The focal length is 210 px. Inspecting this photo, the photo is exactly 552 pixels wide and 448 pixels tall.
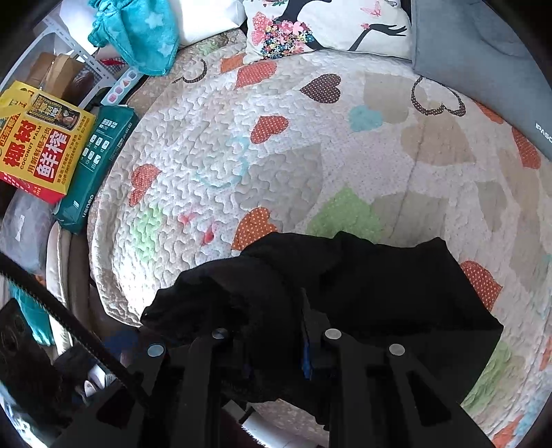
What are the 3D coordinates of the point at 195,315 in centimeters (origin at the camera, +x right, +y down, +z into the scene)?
(-5.3, 5.3, 13.2)

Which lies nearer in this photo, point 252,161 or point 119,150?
point 252,161

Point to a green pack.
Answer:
[96,165]

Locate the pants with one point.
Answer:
(345, 293)

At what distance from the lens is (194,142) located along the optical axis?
0.339 metres

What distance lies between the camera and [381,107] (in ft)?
0.797

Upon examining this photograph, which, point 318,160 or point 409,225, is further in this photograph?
point 318,160

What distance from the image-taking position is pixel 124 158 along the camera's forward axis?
33.7 cm

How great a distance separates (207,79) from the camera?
37.2 cm

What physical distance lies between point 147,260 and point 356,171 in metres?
0.336

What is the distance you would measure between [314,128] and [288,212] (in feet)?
0.449

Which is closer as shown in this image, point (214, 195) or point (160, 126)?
point (214, 195)

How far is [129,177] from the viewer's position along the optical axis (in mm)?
353

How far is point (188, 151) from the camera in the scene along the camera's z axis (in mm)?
338

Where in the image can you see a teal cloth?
(137, 37)

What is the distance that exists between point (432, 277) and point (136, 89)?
0.744m

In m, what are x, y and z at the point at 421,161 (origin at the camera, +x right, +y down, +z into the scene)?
(0.185, -0.094, 0.204)

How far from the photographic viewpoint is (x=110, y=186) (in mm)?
331

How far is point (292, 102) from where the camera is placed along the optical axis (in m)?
0.298

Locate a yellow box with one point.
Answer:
[41,137]

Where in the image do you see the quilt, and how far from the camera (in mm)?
[276,172], 274 mm

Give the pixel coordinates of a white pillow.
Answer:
(328, 24)

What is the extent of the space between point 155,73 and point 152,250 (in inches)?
19.66
